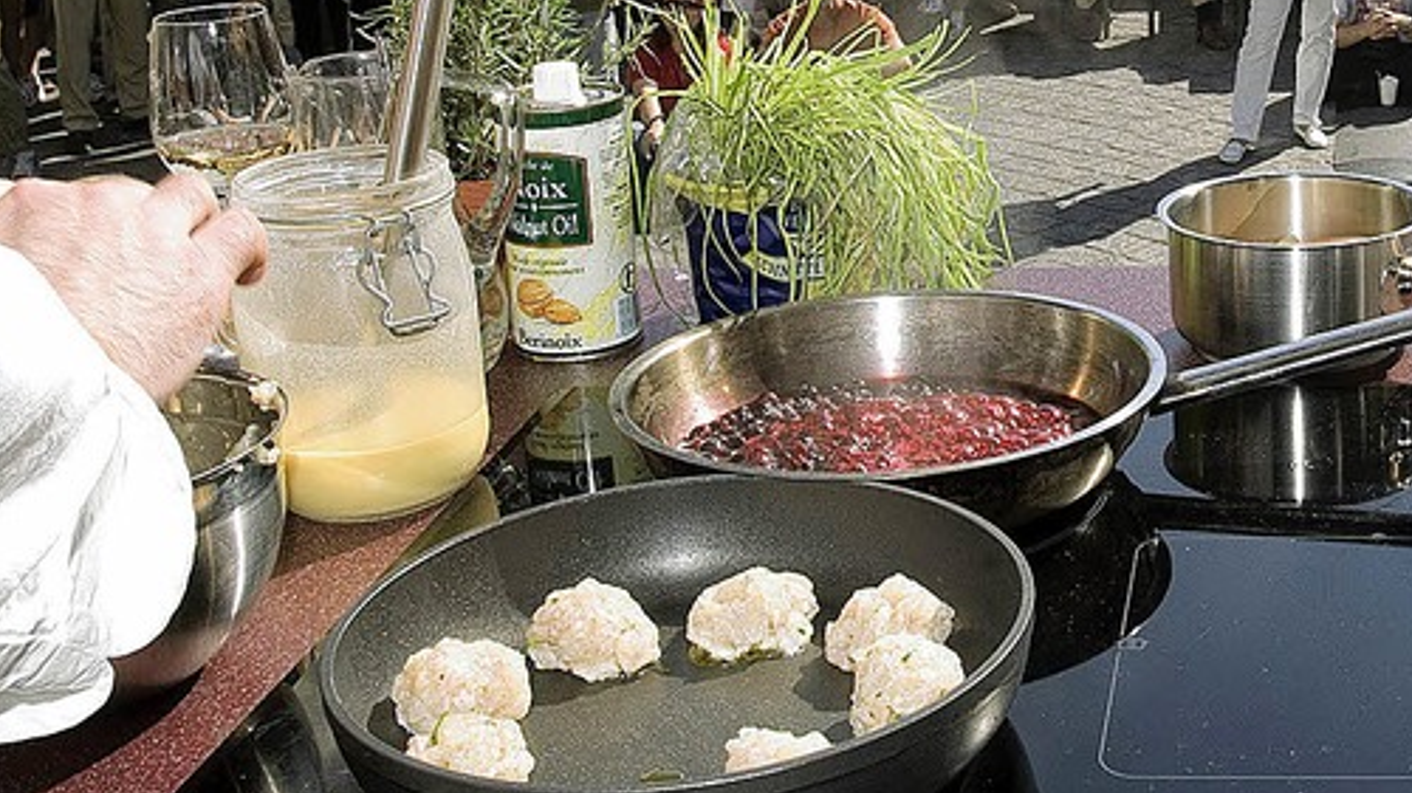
How far back from the lens is the glass jar with yellow liquid?
A: 1.63 metres
B: 4.98 metres
C: 2.85 metres
A
How distant is the pan of red sauce located at (x=950, y=390) from the spot at (x=340, y=390)?
A: 0.24 metres
B: 0.33 metres
B
Determine whether the pan of red sauce located at (x=950, y=390) is located at a distance greater than 3 metres from the camera.
A: No
B: Yes
A
Tell me how far it is between the glass jar with yellow liquid located at (x=365, y=331) and the metal ladle located at (x=425, y=52).
A: 0.15 metres
B: 0.06 metres
C: 0.03 metres
D: 0.09 metres
A
